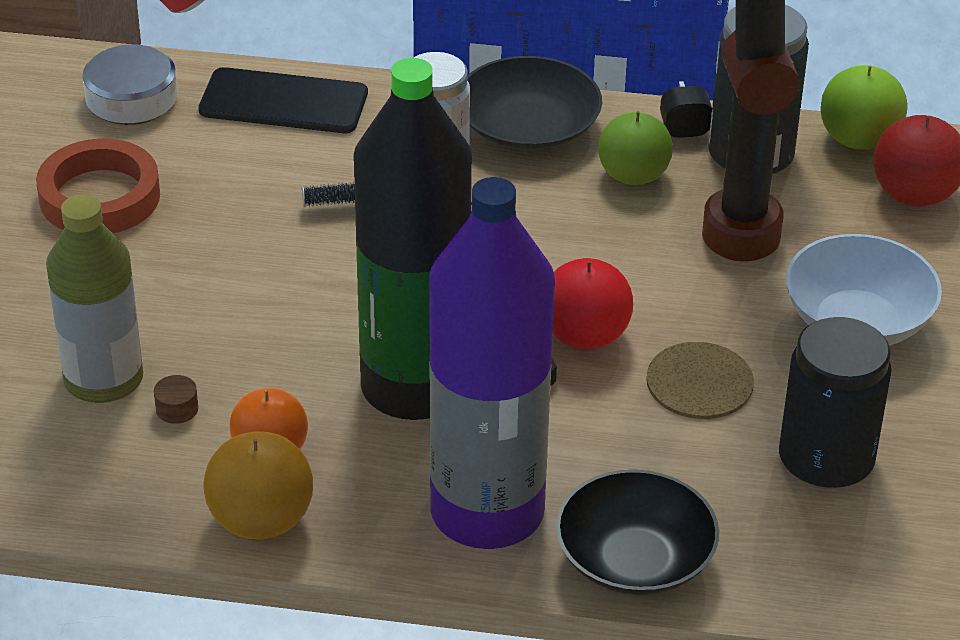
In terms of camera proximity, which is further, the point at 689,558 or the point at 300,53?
the point at 300,53

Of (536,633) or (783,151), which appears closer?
(536,633)

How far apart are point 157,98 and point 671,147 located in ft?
1.543

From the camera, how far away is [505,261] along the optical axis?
5.248 feet

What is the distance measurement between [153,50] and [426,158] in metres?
0.553

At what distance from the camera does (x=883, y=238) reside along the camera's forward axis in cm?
197.5

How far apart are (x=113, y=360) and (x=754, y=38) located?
570mm

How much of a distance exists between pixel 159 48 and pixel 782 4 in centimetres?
66.3

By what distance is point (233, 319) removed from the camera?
6.402 feet

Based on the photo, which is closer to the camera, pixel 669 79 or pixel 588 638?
pixel 588 638

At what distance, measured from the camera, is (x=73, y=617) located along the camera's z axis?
8.956 feet

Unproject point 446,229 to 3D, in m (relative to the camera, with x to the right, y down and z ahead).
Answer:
(-0.025, -0.067, 1.744)

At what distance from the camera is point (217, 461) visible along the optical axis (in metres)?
1.737

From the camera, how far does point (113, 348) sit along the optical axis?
1842mm

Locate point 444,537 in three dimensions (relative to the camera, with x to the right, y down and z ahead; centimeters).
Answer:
(-2.7, 16.5, 177.3)

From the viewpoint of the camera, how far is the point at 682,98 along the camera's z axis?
212.3 cm

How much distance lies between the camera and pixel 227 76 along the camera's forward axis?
2.189 metres
